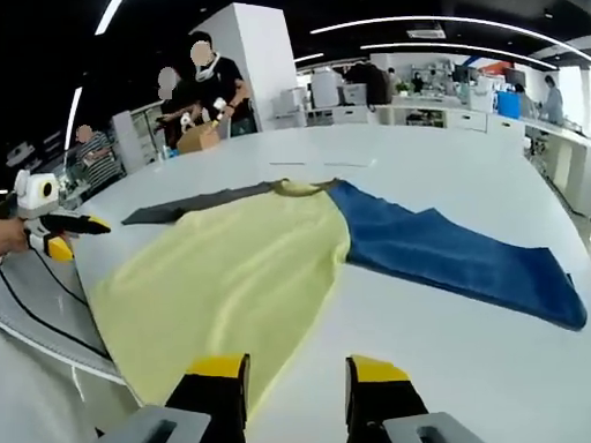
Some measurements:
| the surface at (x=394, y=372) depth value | 77 mm |
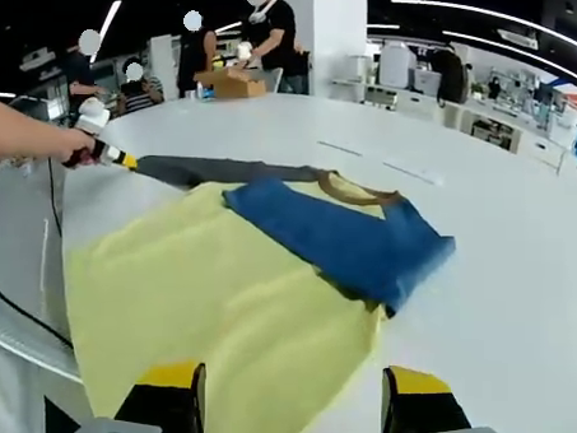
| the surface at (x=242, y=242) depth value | 306 mm |
